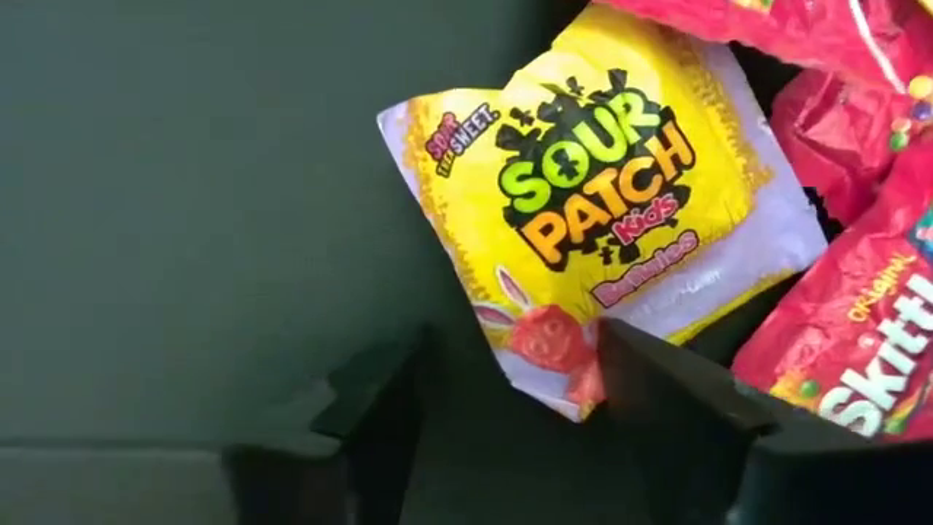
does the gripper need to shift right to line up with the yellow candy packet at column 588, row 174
yes
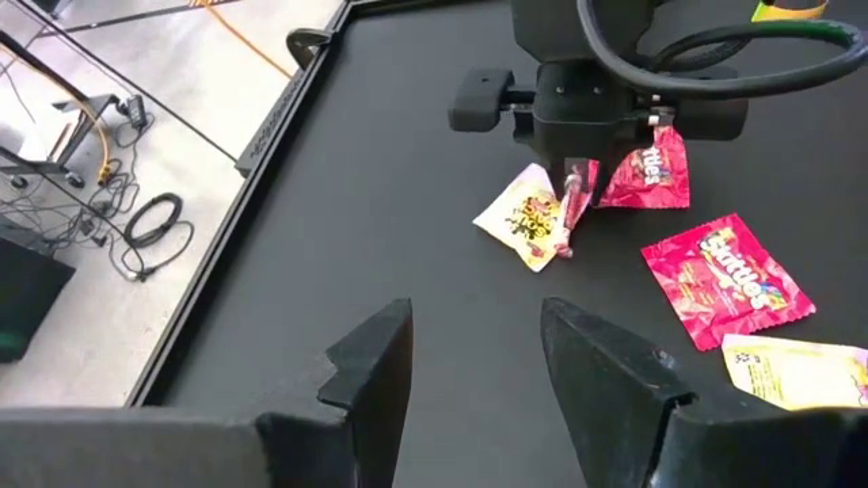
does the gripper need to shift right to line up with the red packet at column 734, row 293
yes
